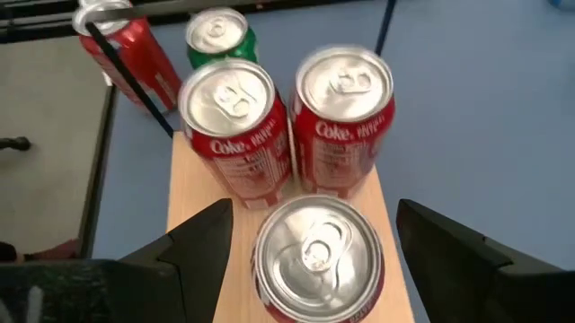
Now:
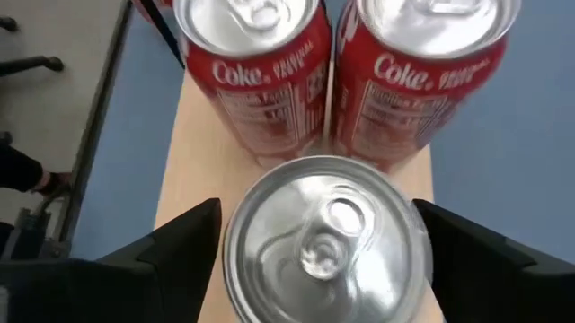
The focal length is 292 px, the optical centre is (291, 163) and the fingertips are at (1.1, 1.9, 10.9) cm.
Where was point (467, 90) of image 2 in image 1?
[376, 136]
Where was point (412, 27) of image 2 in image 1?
[335, 102]
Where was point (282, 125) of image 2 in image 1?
[262, 174]
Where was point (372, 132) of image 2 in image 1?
[326, 169]
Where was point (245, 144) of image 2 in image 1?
[235, 192]
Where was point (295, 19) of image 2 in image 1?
[261, 107]
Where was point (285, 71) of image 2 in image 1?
[259, 140]
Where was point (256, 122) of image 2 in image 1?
[243, 175]
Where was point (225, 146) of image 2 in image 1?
[216, 195]
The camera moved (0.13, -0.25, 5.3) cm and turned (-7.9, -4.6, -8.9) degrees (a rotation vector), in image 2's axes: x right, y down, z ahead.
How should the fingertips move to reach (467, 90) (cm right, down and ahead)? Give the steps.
Same point in image 1: (376, 136)
Lens distortion: small
With the camera's turn undone = (376, 136) rotated by (7.9, 4.6, 8.9) degrees = (411, 110)
Shift in x = 411 - 467 = -56 px
Pixels from centre = 411 - 291 = 120 px
Depth = (focal length * move right - pixels from centre * move ahead) / shift = (292 * 0.13 - 120 * 5.3) / (-56) = (37.96 - 636) / (-56) = -598.04 / (-56) = 10.7 cm
Right of the camera = (x - centre x) * depth / focal length = (467 - 291) * 10.7 / 292 = 6.4 cm
Down from the camera = (y - centre y) * depth / focal length = (90 - 163) * 10.7 / 292 = -2.7 cm
From the fingertips = (right, down, depth) - fingertips = (6.4, -2.7, 10.7) - (1.1, 1.9, 10.9) = (5.3, -4.6, -0.2) cm
Would the fingertips close on that exact spot? no
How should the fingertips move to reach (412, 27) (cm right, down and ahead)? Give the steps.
Same point in image 1: (335, 102)
Lens distortion: small
With the camera's turn undone = (335, 102) rotated by (7.9, 4.6, 8.9) degrees = (374, 67)
Shift in y = 67 - 27 = 40 px
Pixels from centre = 67 - 163 = -96 px
Depth = (focal length * move down - pixels from centre * move ahead) / shift = (292 * (-0.25) - (-96) * 5.3) / 40 = (-73 - (-508.8)) / 40 = 435.8 / 40 = 10.9 cm
Right of the camera = (x - centre x) * depth / focal length = (412 - 291) * 10.9 / 292 = 4.5 cm
Down from the camera = (y - centre y) * depth / focal length = (27 - 163) * 10.9 / 292 = -5.1 cm
From the fingertips = (right, down, depth) - fingertips = (4.5, -5.1, 10.9) - (1.1, 1.9, 10.9) = (3.4, -7.0, 0.0) cm
Would the fingertips close on that exact spot? no
